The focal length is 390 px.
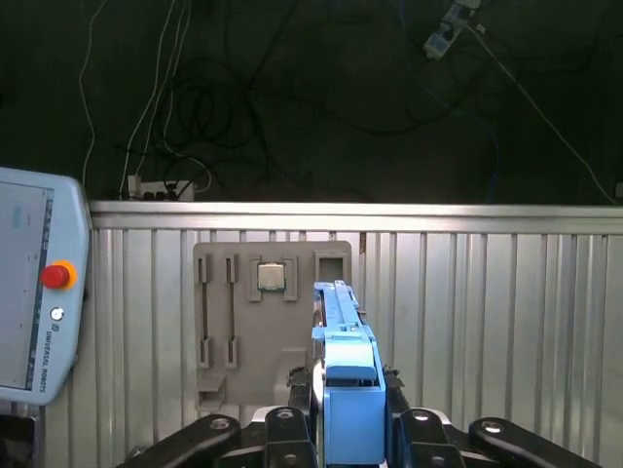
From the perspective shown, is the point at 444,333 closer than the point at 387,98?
Yes

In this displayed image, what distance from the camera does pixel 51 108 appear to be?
136.4cm

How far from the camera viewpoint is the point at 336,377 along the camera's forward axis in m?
0.13

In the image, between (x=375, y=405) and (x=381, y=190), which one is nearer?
(x=375, y=405)

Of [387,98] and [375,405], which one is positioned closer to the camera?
[375,405]

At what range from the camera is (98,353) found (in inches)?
20.48

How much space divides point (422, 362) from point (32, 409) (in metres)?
0.53

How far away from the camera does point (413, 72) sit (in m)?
1.30

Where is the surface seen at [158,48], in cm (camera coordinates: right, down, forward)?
(-53.6, -66.7, 133.6)

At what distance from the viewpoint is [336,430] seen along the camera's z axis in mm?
129

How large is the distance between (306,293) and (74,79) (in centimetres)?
135.7

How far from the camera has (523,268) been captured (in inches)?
19.83

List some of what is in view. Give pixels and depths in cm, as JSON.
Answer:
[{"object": "disk", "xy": [347, 380], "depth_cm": 13.5}, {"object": "ribbed table", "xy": [486, 321], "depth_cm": 50.7}, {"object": "processor chip", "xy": [270, 277], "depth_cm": 49.0}, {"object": "grey fixture tray", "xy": [218, 321], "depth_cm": 50.6}]

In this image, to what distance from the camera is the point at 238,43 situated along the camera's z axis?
1316 mm

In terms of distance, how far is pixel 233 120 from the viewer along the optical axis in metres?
1.33

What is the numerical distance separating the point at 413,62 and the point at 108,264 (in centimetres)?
117.6

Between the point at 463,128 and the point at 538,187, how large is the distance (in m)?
0.33

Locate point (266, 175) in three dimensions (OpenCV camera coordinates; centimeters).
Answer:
(-15.6, -22.1, 133.4)
